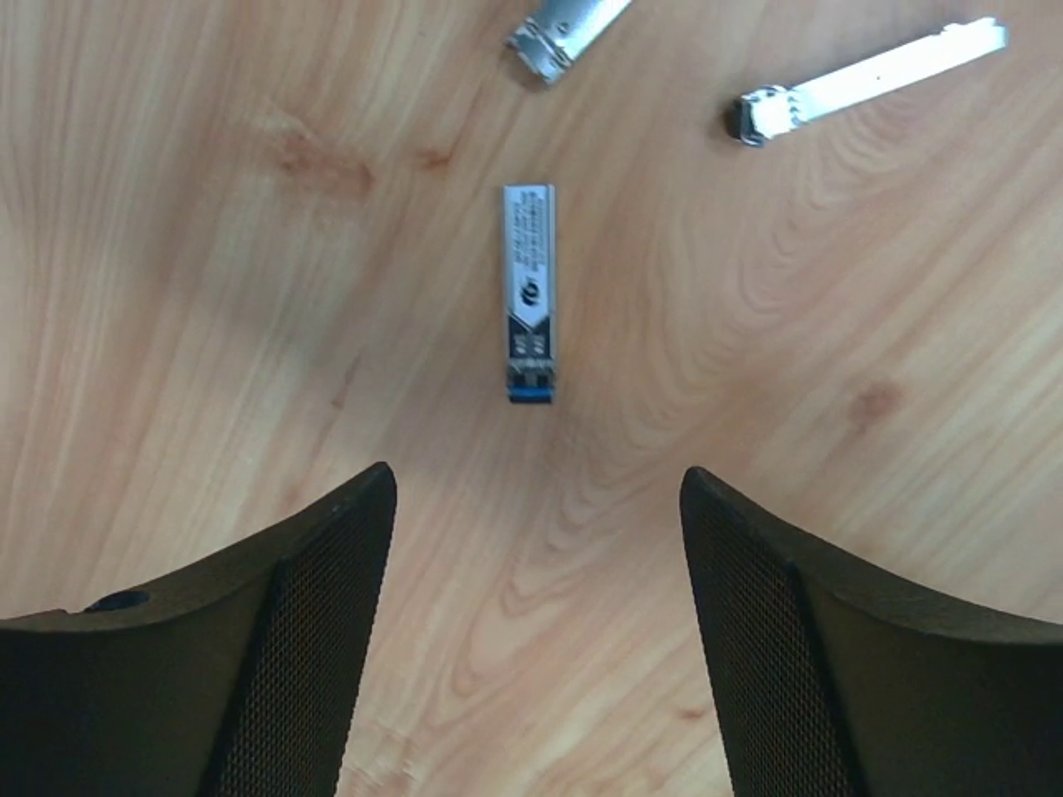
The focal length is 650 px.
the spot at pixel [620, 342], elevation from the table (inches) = 0.0
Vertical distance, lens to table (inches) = 7.0
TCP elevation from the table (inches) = 1.9
